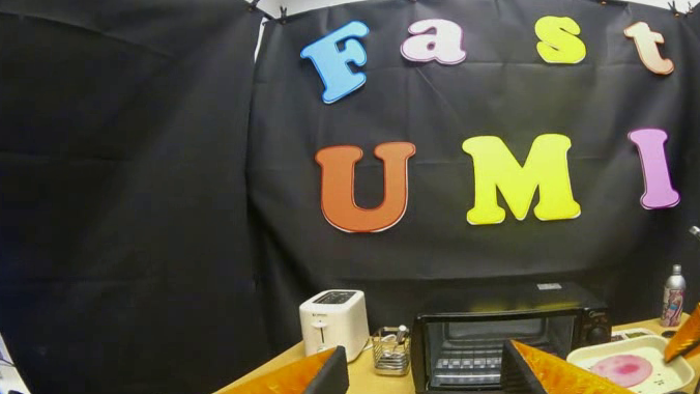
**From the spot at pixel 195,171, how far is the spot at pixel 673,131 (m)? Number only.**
1.518

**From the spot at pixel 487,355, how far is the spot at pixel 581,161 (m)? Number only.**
0.660

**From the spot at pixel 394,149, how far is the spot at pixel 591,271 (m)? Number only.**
0.693

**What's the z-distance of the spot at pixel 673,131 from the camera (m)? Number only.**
0.639

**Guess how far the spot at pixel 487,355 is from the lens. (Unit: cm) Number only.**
51.3

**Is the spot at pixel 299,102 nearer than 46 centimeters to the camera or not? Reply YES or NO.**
NO.

